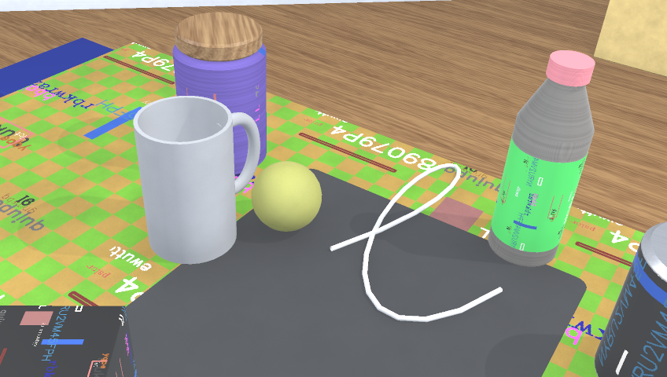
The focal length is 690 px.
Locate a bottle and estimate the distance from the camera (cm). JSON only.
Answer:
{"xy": [544, 163], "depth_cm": 49.2}

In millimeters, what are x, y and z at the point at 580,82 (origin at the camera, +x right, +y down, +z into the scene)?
(167, -71, 468)

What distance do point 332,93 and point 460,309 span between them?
1.966 metres

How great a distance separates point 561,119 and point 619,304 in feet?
0.427

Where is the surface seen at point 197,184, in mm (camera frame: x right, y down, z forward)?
(-96, -3, 488)

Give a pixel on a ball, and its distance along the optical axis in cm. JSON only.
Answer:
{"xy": [286, 196], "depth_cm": 53.0}

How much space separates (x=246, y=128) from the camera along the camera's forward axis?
54.5 cm

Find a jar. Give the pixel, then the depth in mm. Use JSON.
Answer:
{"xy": [225, 70], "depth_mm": 558}

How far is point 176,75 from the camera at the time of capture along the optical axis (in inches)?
22.94

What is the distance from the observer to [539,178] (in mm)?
500

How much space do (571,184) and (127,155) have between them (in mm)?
392

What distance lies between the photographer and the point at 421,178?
0.640 m

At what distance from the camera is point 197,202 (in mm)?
497

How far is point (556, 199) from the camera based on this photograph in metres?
0.509

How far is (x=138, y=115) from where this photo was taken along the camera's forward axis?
0.495 m

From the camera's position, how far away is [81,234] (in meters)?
0.551

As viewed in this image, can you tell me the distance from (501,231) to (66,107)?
0.454 meters

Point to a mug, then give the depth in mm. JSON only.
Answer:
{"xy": [191, 175], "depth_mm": 482}

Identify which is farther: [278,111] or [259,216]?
[278,111]

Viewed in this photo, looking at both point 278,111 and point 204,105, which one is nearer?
point 204,105

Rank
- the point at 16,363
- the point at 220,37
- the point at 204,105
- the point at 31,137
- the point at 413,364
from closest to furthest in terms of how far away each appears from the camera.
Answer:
the point at 16,363 → the point at 413,364 → the point at 204,105 → the point at 220,37 → the point at 31,137
